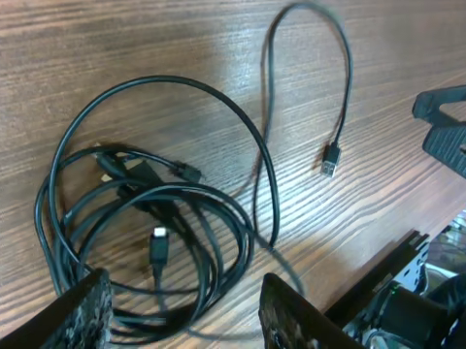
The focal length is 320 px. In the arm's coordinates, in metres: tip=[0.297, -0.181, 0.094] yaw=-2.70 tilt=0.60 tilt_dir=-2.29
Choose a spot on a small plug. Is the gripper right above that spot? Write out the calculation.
Small plug: at (332, 150)
Where the gripper would land: (89, 197)
Error right in the image: about 0.237 m
Error up in the image: about 0.011 m
Image right, in the arm's axes = (cos(yaw), sin(yaw)) = (cos(-2.70), sin(-2.70)) = (-0.904, -0.427)
Image up, in the arm's axes = (-sin(yaw), cos(yaw)) = (0.427, -0.904)
Move = error right * image right + error up * image up = 0.237 * (-0.904, -0.427) + 0.011 * (0.427, -0.904) = (-0.210, -0.111) m
New position = tip + move = (0.297, -0.181) + (-0.210, -0.111) = (0.087, -0.292) m
Distance to move = sqrt((-0.210)^2 + (-0.111)^2) = 0.238 m
Lined up (within 0.02 m)? 0.238 >= 0.02, so no
